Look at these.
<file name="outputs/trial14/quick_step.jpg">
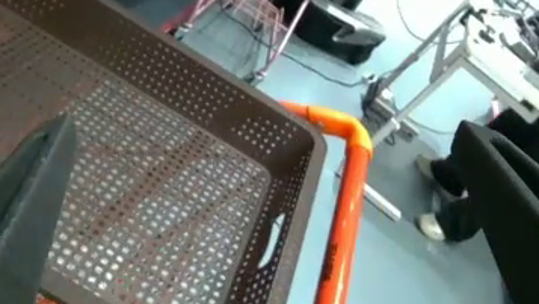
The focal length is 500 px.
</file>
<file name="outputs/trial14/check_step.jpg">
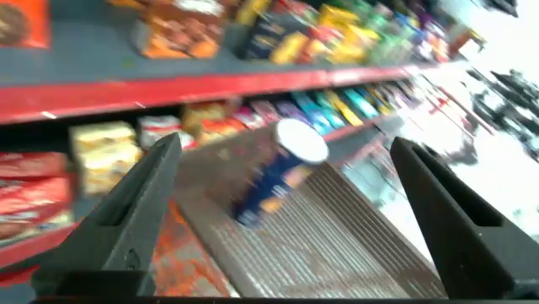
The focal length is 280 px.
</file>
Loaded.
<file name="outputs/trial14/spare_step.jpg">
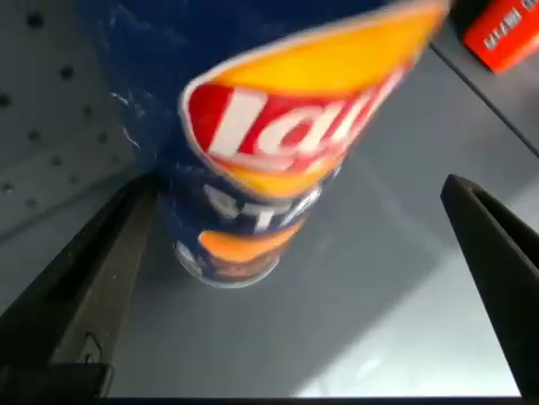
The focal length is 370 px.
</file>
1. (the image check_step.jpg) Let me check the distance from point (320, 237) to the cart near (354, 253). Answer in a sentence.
Point (320, 237) and the cart near (354, 253) sit about 3.4 inches from each other.
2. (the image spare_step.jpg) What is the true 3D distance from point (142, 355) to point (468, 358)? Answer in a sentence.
The Euclidean distance from point (142, 355) to point (468, 358) measures 7.0 inches.
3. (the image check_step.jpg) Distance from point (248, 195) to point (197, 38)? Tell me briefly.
Straight-line distance, point (197, 38) to point (248, 195): 10.8 inches.
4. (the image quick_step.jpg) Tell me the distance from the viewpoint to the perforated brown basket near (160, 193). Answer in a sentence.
The perforated brown basket near (160, 193) lies at roughly 21.0 inches from the camera.
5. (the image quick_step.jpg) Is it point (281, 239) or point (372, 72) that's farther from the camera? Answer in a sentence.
Checking point (281, 239) against point (372, 72), the farther from the camera turns out to be point (372, 72).
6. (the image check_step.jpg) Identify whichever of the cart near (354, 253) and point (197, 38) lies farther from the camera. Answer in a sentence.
Between the cart near (354, 253) and point (197, 38), the object deeper in the scene is the cart near (354, 253).
